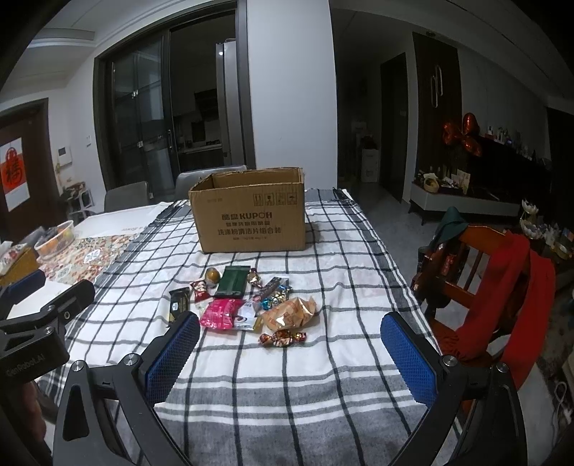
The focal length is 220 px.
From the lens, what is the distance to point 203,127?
3.332 m

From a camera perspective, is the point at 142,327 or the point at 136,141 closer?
the point at 142,327

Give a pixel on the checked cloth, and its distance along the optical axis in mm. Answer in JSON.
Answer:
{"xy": [287, 394], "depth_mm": 212}

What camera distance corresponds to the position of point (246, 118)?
134.8 cm

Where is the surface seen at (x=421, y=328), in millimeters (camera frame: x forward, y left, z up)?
(271, -195, -121)

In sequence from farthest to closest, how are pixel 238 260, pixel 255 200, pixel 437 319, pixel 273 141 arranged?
1. pixel 273 141
2. pixel 437 319
3. pixel 238 260
4. pixel 255 200

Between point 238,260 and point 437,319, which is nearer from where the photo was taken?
point 238,260

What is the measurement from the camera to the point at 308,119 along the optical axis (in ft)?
4.412

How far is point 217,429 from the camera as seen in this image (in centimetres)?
17.1

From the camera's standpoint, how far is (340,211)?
2.142 feet

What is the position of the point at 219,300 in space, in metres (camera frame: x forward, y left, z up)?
(0.329, 0.111, -0.084)

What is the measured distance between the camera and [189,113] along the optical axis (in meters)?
3.090

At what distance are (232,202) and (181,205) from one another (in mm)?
531

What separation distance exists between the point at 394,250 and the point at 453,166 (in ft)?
4.835

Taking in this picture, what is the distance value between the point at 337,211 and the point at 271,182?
0.228 metres

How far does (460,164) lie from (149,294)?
2.993 m

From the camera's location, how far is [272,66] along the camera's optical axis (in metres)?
1.133

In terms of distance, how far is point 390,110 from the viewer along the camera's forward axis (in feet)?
8.357
